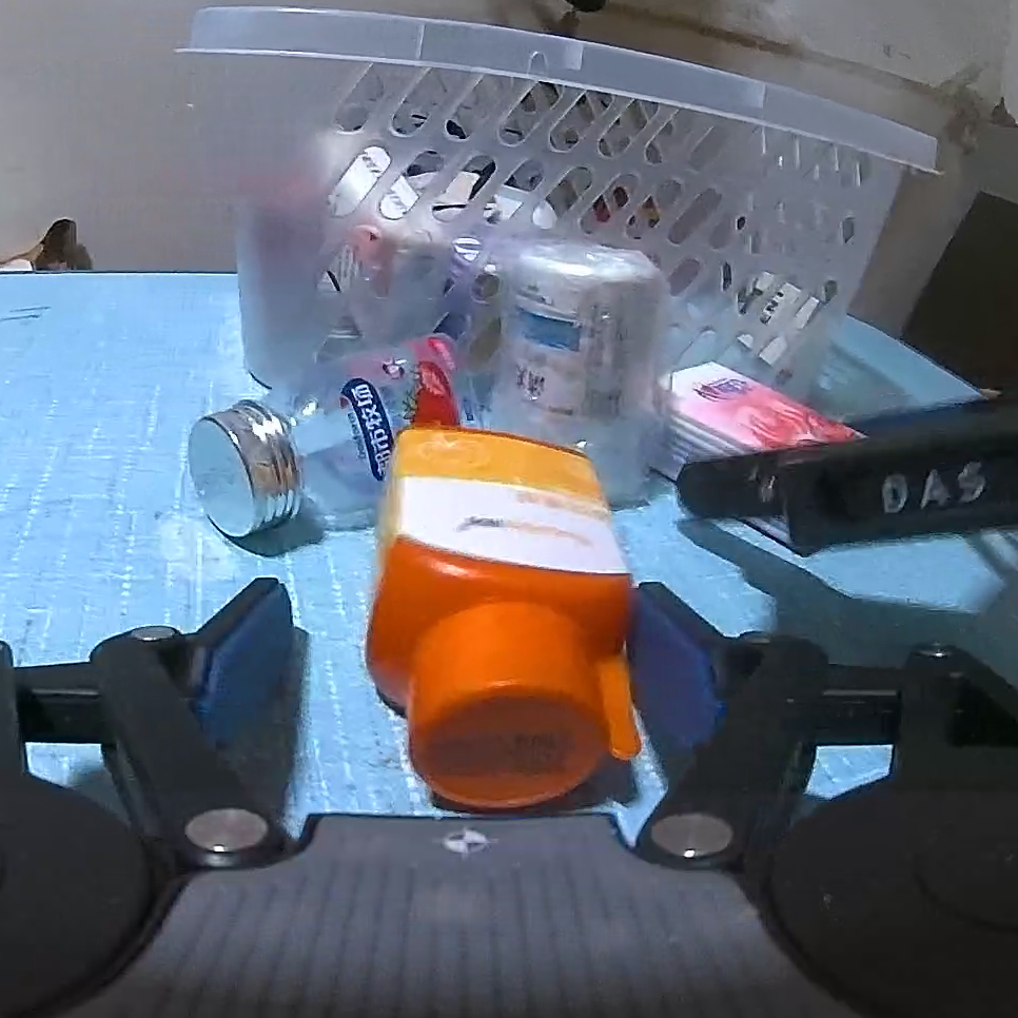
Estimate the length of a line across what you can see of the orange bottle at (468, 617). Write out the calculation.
Actual span: about 4.4 cm
Edge pixels: (370, 622), (629, 609)
Apparent span = sqrt((629 - 370)^2 + (622 - 609)^2) = 259 px
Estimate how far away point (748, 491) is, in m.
0.167
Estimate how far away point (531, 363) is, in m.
0.207
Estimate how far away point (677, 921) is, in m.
0.048
